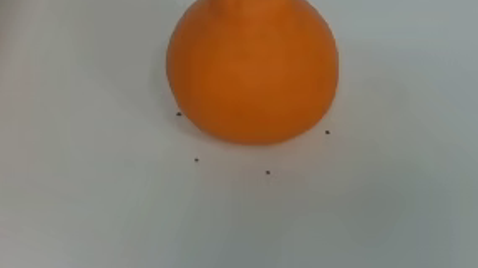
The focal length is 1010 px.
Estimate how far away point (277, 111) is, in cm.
47.4
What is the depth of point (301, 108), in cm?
47.9
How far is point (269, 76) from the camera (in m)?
0.463
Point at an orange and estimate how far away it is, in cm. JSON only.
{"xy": [255, 56], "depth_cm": 46.0}
